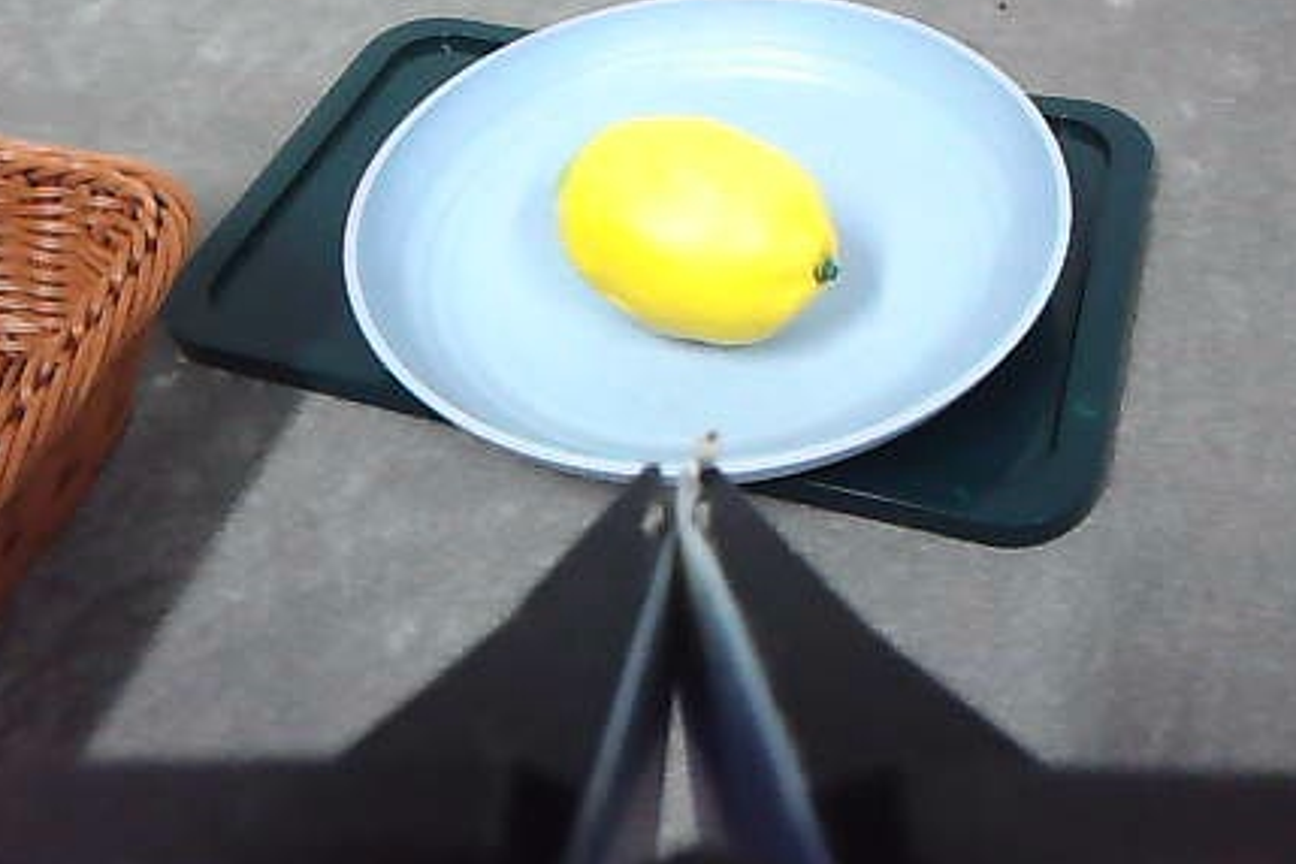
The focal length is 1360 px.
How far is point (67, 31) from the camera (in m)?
0.531
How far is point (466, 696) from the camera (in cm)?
8.6
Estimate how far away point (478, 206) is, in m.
0.408
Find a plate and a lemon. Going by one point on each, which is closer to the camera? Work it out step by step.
Plate: pixel (934, 158), depth ≈ 40.2 cm
Lemon: pixel (699, 228), depth ≈ 33.2 cm
Depths: 33.2 < 40.2
Closer to the camera: lemon
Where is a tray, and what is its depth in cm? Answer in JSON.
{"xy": [1007, 466], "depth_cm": 33.1}
